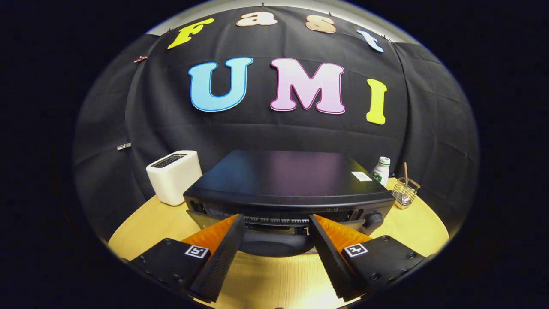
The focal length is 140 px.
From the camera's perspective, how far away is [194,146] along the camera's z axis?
23.94 inches

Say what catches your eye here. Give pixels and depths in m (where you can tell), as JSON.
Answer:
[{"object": "control knob", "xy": [374, 221], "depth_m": 0.160}, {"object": "green label", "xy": [377, 176]}, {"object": "black toaster oven", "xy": [287, 180], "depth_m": 0.219}, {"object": "round wooden table", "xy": [266, 279]}, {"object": "white slot toaster", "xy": [173, 176], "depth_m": 0.342}, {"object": "wire rack", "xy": [277, 220]}]

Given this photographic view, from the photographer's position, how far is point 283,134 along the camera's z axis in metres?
0.629

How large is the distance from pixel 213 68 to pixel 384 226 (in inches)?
38.44

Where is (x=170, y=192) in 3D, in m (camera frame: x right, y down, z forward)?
(-0.336, 0.116, 0.334)

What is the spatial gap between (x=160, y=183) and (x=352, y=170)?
0.519 meters

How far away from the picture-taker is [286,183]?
213mm

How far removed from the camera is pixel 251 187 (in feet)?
0.648

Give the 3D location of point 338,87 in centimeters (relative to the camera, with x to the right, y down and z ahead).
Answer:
(29.7, -41.1, 55.9)

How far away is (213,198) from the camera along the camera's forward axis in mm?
165

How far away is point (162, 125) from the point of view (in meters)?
0.537

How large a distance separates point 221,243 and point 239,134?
1.916 feet

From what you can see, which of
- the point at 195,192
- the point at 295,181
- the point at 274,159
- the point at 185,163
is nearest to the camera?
the point at 195,192

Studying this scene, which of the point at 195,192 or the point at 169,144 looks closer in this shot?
the point at 195,192

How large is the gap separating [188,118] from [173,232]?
1.873 ft

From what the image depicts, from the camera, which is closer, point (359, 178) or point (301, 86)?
point (359, 178)

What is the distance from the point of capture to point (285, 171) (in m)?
0.250

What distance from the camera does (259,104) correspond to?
0.573 metres
